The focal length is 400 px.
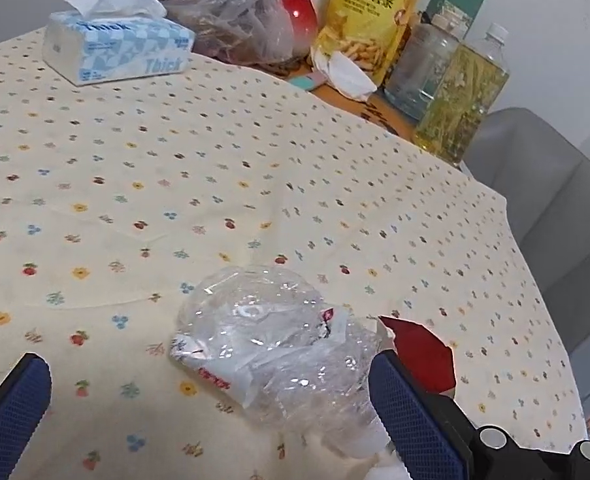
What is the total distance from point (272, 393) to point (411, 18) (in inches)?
31.18

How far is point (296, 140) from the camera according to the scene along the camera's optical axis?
0.389 metres

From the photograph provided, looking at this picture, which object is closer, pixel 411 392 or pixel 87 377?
pixel 411 392

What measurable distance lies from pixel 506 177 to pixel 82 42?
30.45 inches

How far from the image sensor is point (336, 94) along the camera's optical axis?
61.3 cm

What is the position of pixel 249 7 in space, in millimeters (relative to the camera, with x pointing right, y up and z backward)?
(-51, 340, -518)

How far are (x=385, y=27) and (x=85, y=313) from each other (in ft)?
2.358

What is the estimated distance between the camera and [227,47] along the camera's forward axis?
0.495 m

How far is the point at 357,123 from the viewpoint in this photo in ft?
1.632

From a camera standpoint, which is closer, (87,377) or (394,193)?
(87,377)

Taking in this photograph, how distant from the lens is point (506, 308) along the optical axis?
33.6 centimetres

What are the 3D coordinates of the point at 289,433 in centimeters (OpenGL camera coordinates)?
(0.1, -8.4, -16.3)

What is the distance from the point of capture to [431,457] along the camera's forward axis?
0.256 ft

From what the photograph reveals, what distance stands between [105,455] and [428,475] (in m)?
0.112

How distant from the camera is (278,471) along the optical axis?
0.147m

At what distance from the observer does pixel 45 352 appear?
0.137 metres

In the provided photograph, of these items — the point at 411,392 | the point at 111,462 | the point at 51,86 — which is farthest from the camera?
the point at 51,86
